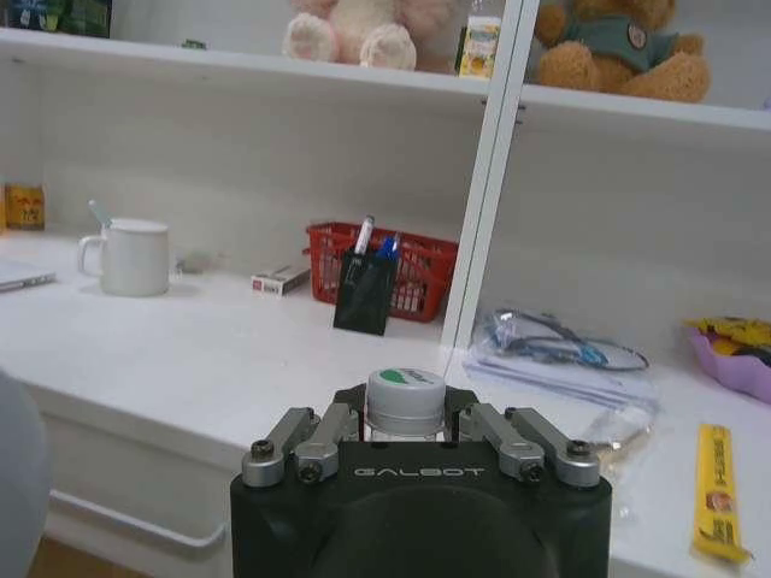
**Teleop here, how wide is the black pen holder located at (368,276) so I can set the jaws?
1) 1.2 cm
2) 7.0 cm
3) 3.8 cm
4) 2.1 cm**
2) 7.0 cm

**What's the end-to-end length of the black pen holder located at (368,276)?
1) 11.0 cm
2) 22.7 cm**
1) 11.0 cm

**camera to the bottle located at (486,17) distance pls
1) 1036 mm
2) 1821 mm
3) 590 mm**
3) 590 mm

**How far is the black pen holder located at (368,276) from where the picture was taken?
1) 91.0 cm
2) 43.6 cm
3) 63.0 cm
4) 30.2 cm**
3) 63.0 cm

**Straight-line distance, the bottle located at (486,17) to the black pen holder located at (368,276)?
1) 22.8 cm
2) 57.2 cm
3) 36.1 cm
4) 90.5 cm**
3) 36.1 cm

